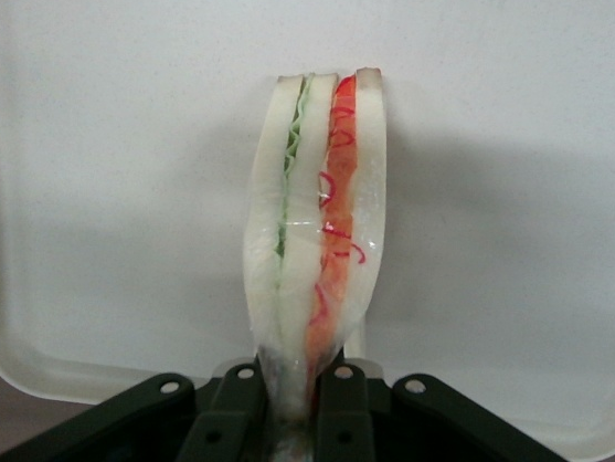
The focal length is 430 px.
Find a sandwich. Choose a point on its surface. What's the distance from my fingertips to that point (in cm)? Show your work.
Where the fingertips would meet: pixel (307, 339), depth: about 16.3 cm
Sandwich: pixel (314, 230), depth: about 13.7 cm
Ahead = object depth - fingertip depth = 13.7 - 16.3 = -2.6 cm
Right of the fingertips: about 0.4 cm
Down from the fingertips: about -4.3 cm
Distance = sqrt(ahead^2 + right^2 + down^2) = sqrt((-2.6)^2 + 0.4^2 + (-4.3)^2) = 5.0 cm
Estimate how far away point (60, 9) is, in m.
0.19
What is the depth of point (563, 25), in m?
0.19
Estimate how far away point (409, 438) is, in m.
0.11
